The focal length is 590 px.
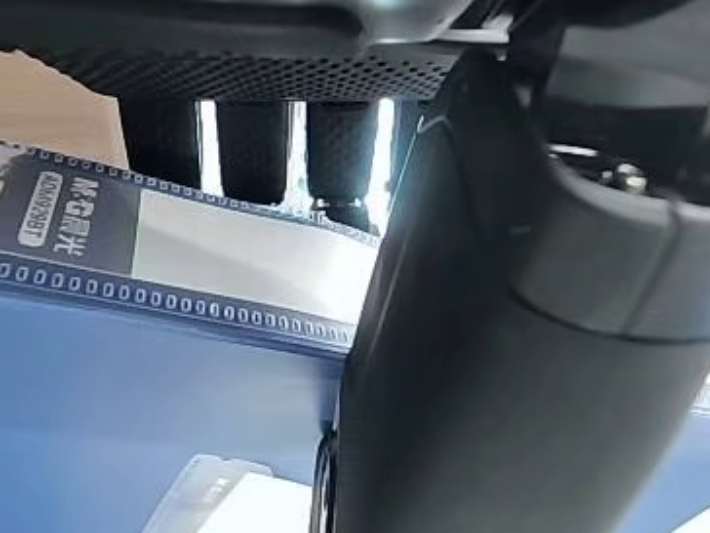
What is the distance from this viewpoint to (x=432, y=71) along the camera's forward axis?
0.09 metres

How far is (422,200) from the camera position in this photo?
6.6 centimetres

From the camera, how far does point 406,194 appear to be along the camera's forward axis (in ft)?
0.23

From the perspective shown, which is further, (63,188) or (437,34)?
(63,188)

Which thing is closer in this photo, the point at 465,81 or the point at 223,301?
the point at 465,81

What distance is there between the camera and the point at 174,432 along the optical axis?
0.328 feet

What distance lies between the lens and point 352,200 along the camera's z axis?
0.13 metres

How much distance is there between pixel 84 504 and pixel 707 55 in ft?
0.39

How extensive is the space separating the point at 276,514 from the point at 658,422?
0.07m

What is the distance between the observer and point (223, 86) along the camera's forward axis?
88 mm

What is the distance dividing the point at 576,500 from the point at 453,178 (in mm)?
40

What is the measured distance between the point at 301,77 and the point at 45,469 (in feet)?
0.27

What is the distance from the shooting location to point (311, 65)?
8.3 cm

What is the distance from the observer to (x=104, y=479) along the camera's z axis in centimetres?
10.7

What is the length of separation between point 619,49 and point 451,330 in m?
0.03

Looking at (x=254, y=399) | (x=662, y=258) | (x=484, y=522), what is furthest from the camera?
(x=254, y=399)

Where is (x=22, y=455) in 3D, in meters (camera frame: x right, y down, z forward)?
(-0.057, 0.032, 0.102)

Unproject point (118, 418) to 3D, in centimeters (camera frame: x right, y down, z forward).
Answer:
(-3.9, 2.5, 9.7)

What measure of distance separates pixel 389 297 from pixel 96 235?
5.3 cm

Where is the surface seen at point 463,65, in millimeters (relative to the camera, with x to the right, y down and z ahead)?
(12, -23, 67)

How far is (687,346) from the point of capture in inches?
2.37

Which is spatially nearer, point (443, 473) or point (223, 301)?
point (443, 473)

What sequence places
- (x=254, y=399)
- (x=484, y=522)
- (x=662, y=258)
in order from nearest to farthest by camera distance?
(x=662, y=258) < (x=484, y=522) < (x=254, y=399)
